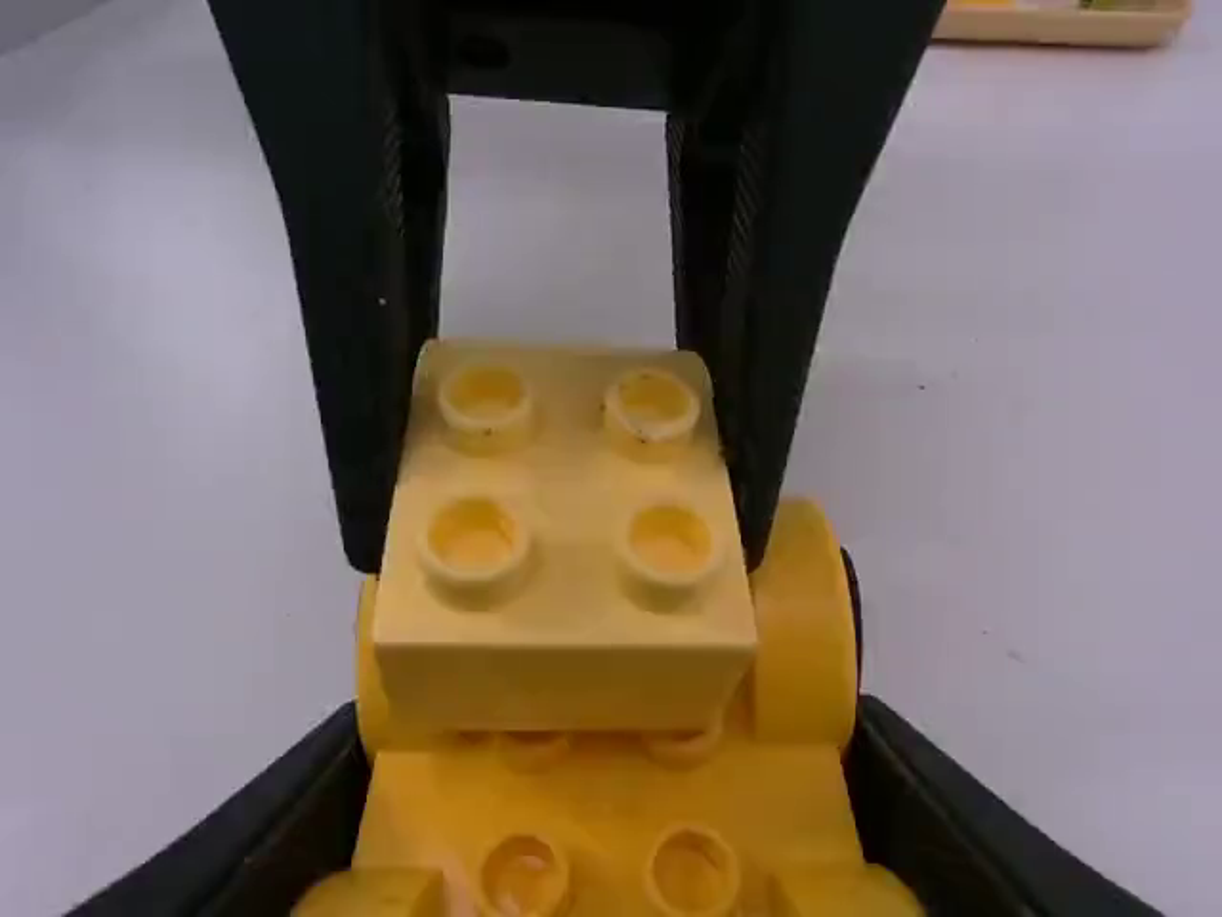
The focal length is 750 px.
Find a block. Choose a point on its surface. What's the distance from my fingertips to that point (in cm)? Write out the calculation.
Where the fingertips would meet: at (618, 742), depth ≈ 9.5 cm
Block: at (562, 591), depth ≈ 7.0 cm
Ahead = object depth - fingertip depth = 7.0 - 9.5 = -2.5 cm
Right of the fingertips ≈ -0.5 cm
Down from the fingertips ≈ -2.3 cm
Total distance = sqrt(ahead^2 + right^2 + down^2) = sqrt((-2.5)^2 + (-0.5)^2 + (-2.3)^2) = 3.4 cm
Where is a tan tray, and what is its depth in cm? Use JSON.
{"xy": [1104, 29], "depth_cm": 32.5}
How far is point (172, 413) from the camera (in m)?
0.15
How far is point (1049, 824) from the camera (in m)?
0.10
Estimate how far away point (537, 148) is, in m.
0.25
